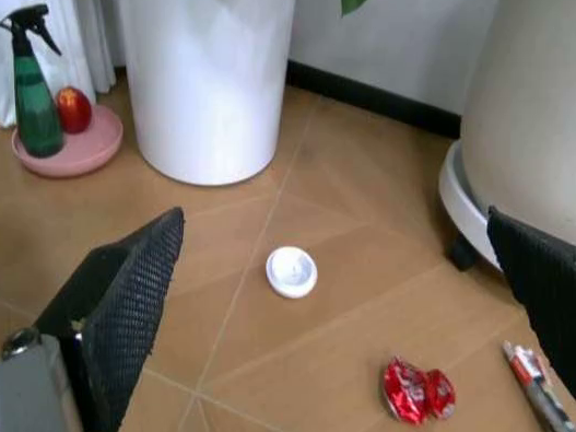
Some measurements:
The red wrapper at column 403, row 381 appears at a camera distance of 0.504 m.
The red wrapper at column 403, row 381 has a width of 0.055 m.
